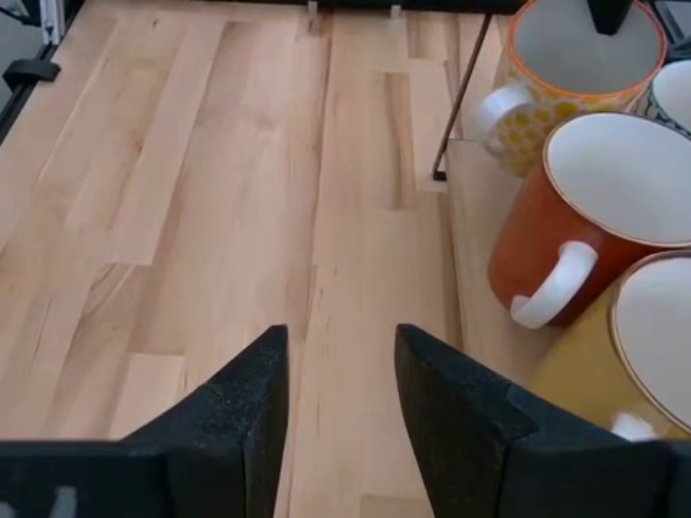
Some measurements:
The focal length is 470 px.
How far must the fingertips go to be at the orange mug at (x=628, y=196)?
=> Approximately 21.0 centimeters.
If I want the jaws centered on the yellow mug at (x=657, y=361) vertically in the wrist view, how far up or down do I go?
=> Down 5.3 centimeters.
I'm trying to aim at the yellow-patterned mug at (x=573, y=71) — tell me the sideways and up/down shift.
=> Right 17.1 centimeters; up 6.7 centimeters.
How far ahead of the fingertips, along the gripper's axis, is the yellow-patterned mug at (x=573, y=71)?
=> Approximately 24.1 centimeters.
How far forward until the jaws are level with the yellow mug at (x=657, y=361)?
=> Approximately 7.4 centimeters.
Is the target, the yellow mug at (x=657, y=361), left or right of where the fingers are?
=> Right.
